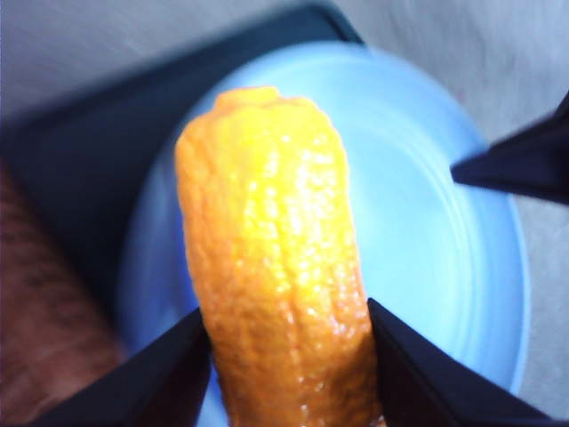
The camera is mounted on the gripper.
Question: Is the spot at pixel [307, 116] nearer the camera than the plate @ [444, 266], or is it the reverse?
Options: the spot at pixel [307, 116] | the plate @ [444, 266]
Answer: the spot at pixel [307, 116]

Question: Distance from camera to the bumpy corn @ [276, 266]: does it exceed 17 cm?
Options: No | Yes
Answer: No

Question: Depth to the spot at pixel [487, 165], please.
Options: 19.5 cm | 27.9 cm | 13.7 cm | 9.6 cm
Answer: 19.5 cm

Question: Does the gap between the lens and the spot at pixel [164, 35] exceed 18 cm?
Options: No | Yes
Answer: Yes

Question: How far into the scene is the spot at pixel [243, 49], counting from the camera?
Options: 8.2 cm | 16.4 cm | 32.5 cm | 64.6 cm
Answer: 32.5 cm

Question: Depth of the spot at pixel [114, 181] from the viewer?
Options: 12.3 cm | 17.6 cm | 25.1 cm
Answer: 25.1 cm

